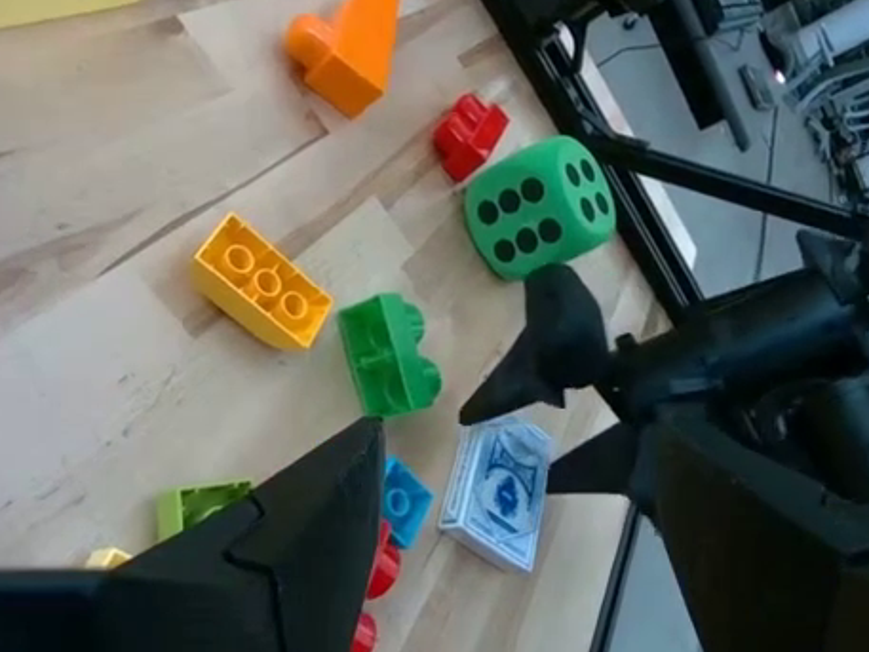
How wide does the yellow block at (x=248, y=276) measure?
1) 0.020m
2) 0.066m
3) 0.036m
3

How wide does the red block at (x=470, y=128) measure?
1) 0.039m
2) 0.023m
1

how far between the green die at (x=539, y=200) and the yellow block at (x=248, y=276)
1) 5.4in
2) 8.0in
2

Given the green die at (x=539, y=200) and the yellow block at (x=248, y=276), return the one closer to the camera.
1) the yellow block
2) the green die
1

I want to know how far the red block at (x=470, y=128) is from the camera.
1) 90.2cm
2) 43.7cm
2

